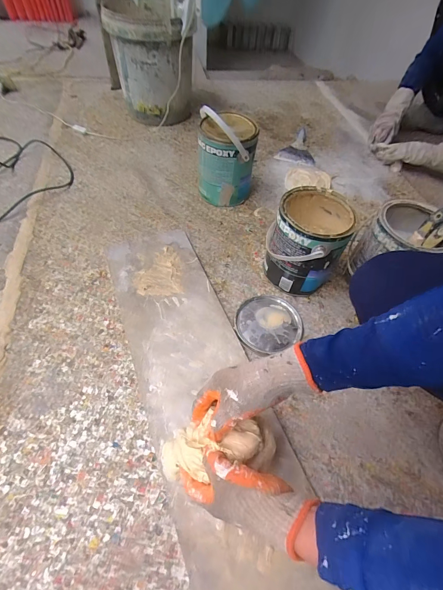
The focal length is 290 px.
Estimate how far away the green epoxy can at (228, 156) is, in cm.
84.3
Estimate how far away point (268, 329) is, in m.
0.650
